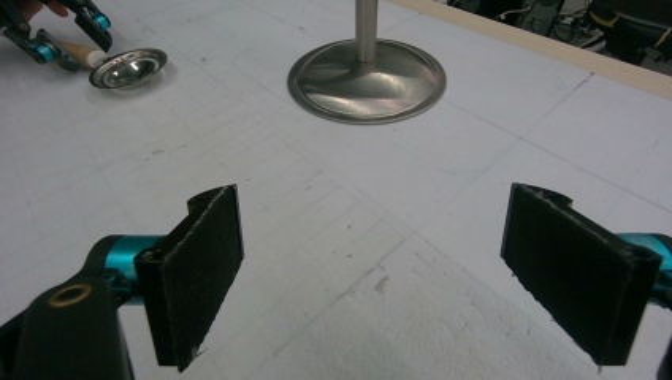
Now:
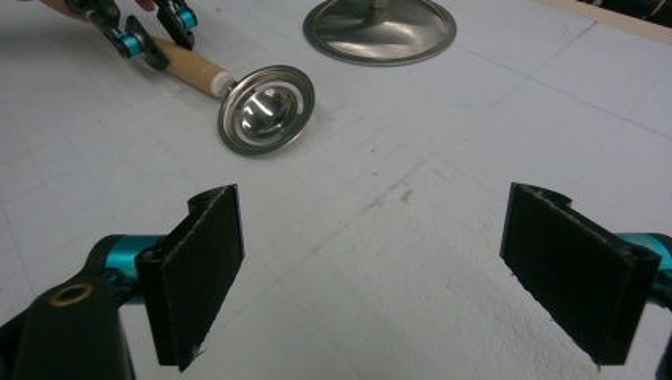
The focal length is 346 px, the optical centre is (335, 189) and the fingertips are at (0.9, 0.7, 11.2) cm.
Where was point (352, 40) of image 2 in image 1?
[337, 93]
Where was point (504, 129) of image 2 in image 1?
[493, 200]
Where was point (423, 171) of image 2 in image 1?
[402, 253]
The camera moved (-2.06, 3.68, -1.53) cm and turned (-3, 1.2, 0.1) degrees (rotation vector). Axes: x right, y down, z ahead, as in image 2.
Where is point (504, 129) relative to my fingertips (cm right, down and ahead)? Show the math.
Match in image 1: (493, 200)
Lens distortion: small
Without the rotation = (493, 200) rotated by (3, -1.2, -0.1) degrees = (484, 182)
Parallax in y = 182 - 129 = 53 px
Pixels from centre = 182 - 189 = -7 px
Depth = (focal length * move down - pixels from centre * move ahead) / parallax = (346 * 3.68 - (-7) * (-1.53)) / 53 = (1273.28 - 10.71) / 53 = 1262.57 / 53 = 23.8 cm
Right of the camera = (x - centre x) * depth / focal length = (504 - 335) * 23.8 / 346 = 11.6 cm
Down from the camera = (y - centre y) * depth / focal length = (129 - 189) * 23.8 / 346 = -4.1 cm
Offset = (right, down, depth) - fingertips = (11.6, -4.1, 23.8) - (0.9, 0.7, 11.2) = (10.7, -4.8, 12.6) cm
Between the fingers? no
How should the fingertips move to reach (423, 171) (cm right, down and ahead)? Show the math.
Match in image 1: (402, 253)
Lens distortion: small
Without the rotation = (402, 253) rotated by (3, -1.2, -0.1) degrees = (394, 234)
Parallax in y = 234 - 171 = 63 px
Pixels from centre = 234 - 189 = 45 px
Depth = (focal length * move down - pixels from centre * move ahead) / parallax = (346 * 3.68 - 45 * (-1.53)) / 63 = (1273.28 - (-68.85)) / 63 = 1342.13 / 63 = 21.3 cm
Right of the camera = (x - centre x) * depth / focal length = (423 - 335) * 21.3 / 346 = 5.4 cm
Down from the camera = (y - centre y) * depth / focal length = (171 - 189) * 21.3 / 346 = -1.1 cm
Offset = (right, down, depth) - fingertips = (5.4, -1.1, 21.3) - (0.9, 0.7, 11.2) = (4.5, -1.8, 10.1) cm
Between the fingers? no
